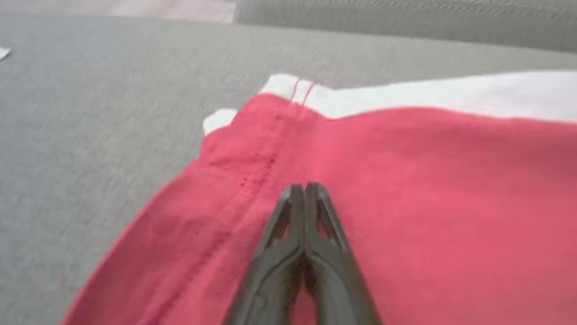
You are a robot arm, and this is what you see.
### Give me the range from the camera to the spot at 314,64.
~198 mm

### Figure out whether the spot at 425,3 or the spot at 136,270 is nearer the camera.
The spot at 136,270

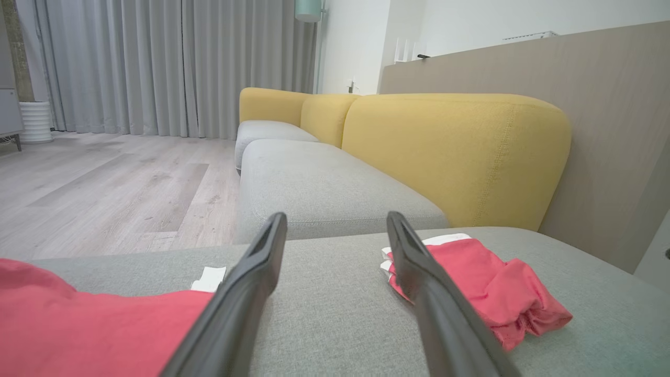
### Give me the range from the camera to the spot at 505,189.
~689 mm

### Figure out whether the spot at 58,174 or the spot at 112,71 is nearer the camera.
The spot at 58,174

